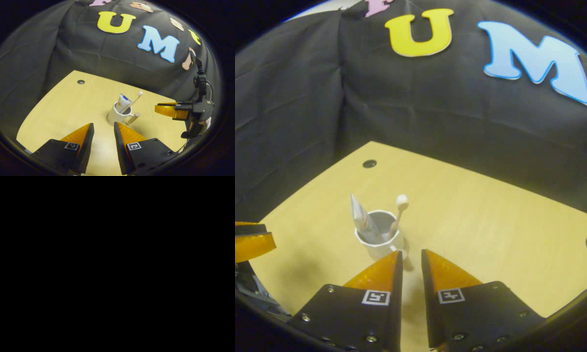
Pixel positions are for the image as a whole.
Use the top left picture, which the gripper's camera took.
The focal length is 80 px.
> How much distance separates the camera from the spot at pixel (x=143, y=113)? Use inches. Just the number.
19.5
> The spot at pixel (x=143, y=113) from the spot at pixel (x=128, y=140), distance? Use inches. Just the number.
18.6
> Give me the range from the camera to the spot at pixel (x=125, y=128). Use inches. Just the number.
4.2
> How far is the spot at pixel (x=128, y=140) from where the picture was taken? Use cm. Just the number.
7.3
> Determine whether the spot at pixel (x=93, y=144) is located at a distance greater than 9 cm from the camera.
Yes
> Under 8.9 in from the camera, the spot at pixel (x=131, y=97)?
No
